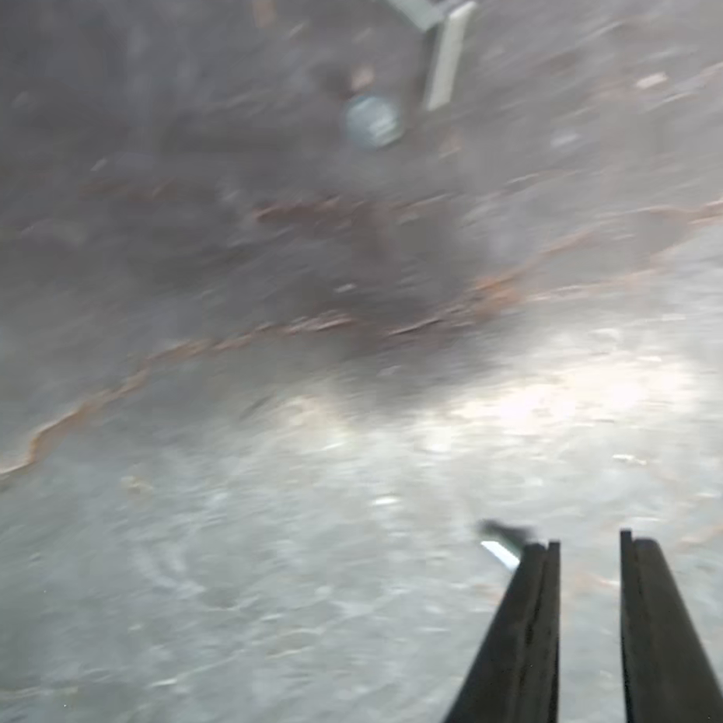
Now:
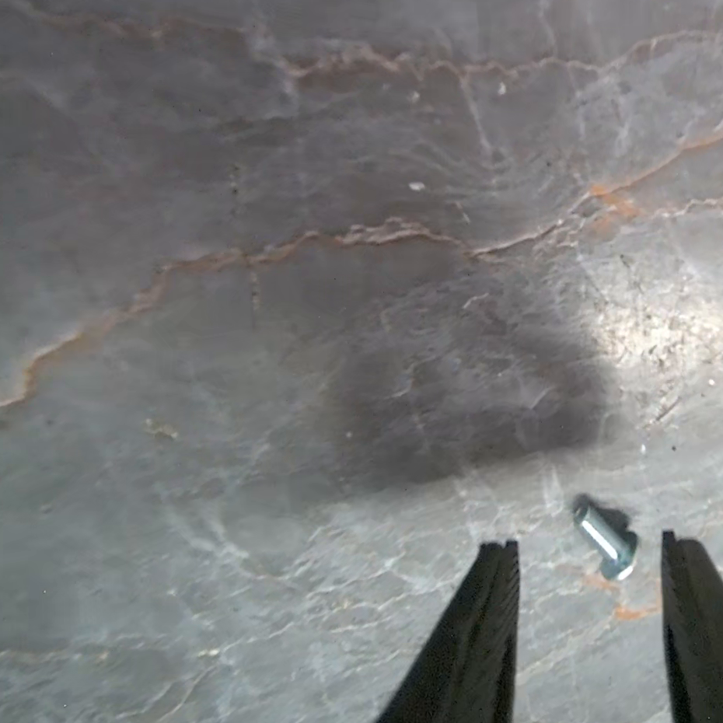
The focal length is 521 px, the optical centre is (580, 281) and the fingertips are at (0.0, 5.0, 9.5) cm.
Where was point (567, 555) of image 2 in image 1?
[476, 576]
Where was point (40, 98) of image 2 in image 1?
[64, 240]
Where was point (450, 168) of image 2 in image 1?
[371, 273]
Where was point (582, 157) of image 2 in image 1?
[471, 261]
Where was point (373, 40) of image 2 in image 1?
[312, 189]
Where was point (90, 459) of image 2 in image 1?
[76, 513]
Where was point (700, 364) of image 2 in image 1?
[576, 410]
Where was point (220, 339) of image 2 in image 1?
[189, 409]
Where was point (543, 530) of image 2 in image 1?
[454, 555]
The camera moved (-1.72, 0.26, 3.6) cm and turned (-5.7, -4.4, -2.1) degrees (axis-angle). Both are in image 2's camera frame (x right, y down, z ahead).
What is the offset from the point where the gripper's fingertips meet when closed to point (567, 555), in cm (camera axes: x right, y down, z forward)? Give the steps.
Match in image 1: (476, 576)
Lens distortion: small
Without the rotation = (476, 576) rotated by (5.7, 4.4, 2.1) degrees = (512, 505)
Disparity in x = 512 − 567 = -55 px
Pixels from centre = 512 − 580 = -68 px
Depth = (focal length × move right − pixels from centre × move ahead) / disparity = (521 × (-1.72) − (-68) × 3.6) / (-55) = (-896.12 − (-244.8)) / (-55) = -651.32 / (-55) = 11.8 cm
Right of the camera ≈ -0.3 cm
Down from the camera ≈ 5.8 cm
Offset = (right, down, depth) − fingertips = (-0.3, 5.8, 11.8) − (0.0, 5.0, 9.5) = (-0.3, 0.8, 2.3) cm
If I closed now, would that point be between the fingertips? no
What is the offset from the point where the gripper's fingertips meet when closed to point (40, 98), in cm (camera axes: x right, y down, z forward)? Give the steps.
Match in image 1: (64, 240)
Lens distortion: small
Without the rotation = (64, 240) rotated by (5.7, 4.4, 2.1) degrees = (134, 175)
Disparity in x = 134 − 40 = 94 px
Pixels from centre = 134 − 580 = -446 px
Depth = (focal length × move right − pixels from centre × move ahead) / disparity = (521 × (-1.72) − (-446) × 3.6) / 94 = (-896.12 − (-1605.6)) / 94 = 709.48 / 94 = 7.5 cm
Right of the camera ≈ -7.8 cm
Down from the camera ≈ -2.5 cm
Offset = (right, down, depth) − fingertips = (-7.8, -2.5, 7.5) − (0.0, 5.0, 9.5) = (-7.8, -7.5, -2.0) cm
If I closed now, would that point be between the fingertips? no
